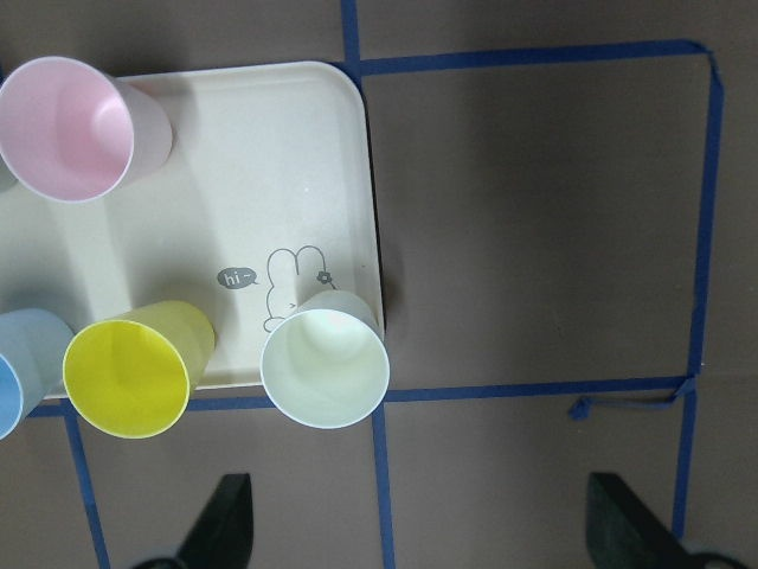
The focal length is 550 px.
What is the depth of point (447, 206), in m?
0.39
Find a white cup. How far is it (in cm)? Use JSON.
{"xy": [325, 362], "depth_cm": 40.7}
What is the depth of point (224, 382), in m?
0.42
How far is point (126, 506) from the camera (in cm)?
45.1
